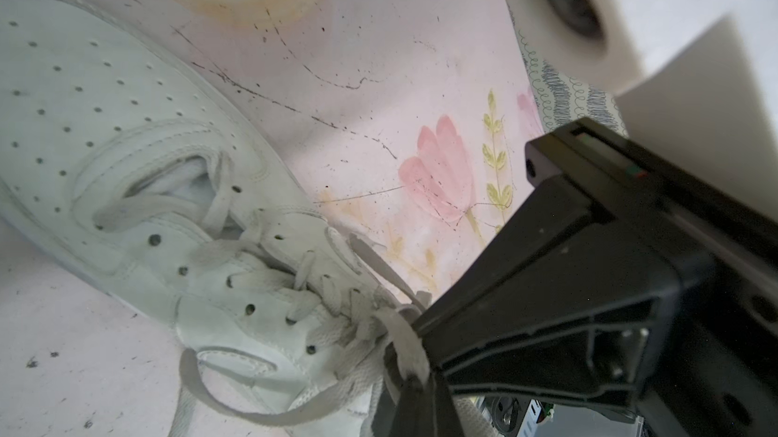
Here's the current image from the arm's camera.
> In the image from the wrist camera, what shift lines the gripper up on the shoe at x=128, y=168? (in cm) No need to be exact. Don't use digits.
left ten centimetres, up five centimetres
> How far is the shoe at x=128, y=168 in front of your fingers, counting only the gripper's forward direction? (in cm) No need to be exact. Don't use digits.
four centimetres
